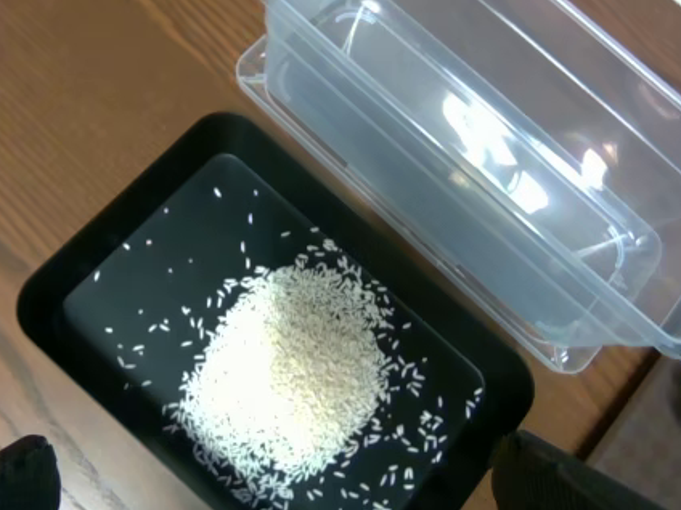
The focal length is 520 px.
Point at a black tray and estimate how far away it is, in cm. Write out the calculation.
Position in the image: (77, 305)
Opposite edges: (177, 474), (386, 240)
Apparent size = sqrt((386 - 177)^2 + (474 - 240)^2) = 314 px
Actual size: about 20.2 cm
Distance = focal length * actual size / apparent size = 520 * 20.2 / 314 = 33.5 cm
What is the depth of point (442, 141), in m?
0.278
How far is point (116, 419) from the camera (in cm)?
31.8
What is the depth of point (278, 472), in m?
0.323
